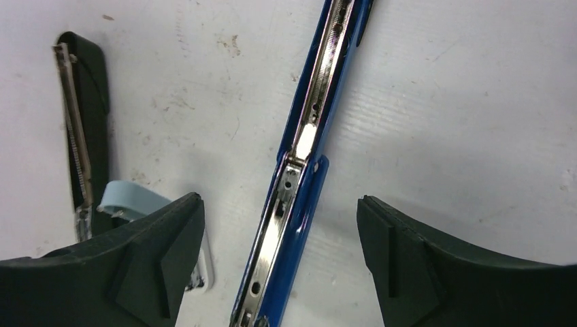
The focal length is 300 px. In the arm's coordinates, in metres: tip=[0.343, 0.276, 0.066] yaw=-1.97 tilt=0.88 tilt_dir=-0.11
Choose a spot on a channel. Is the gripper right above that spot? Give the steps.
Channel: pixel (279, 204)
Going straight down, the gripper lands at: (298, 190)
Error right in the picture ≈ -0.011 m
Error up in the picture ≈ -0.009 m
Picture right, in the arm's axes = (cos(yaw), sin(yaw)) = (cos(-1.97), sin(-1.97)) = (-0.389, -0.921)
Picture up, in the arm's axes = (-sin(yaw), cos(yaw)) = (0.921, -0.389)
Move = error right × picture right + error up × picture up = -0.011 × (-0.389, -0.921) + (-0.009) × (0.921, -0.389) = (-0.004, 0.014) m
Goal = tip + move = (0.343, 0.276) + (-0.004, 0.014) = (0.339, 0.290) m
Distance to move = √((-0.004)² + 0.014²) = 0.015 m
Lined up (within 0.02 m)? 0.015 < 0.02, so yes
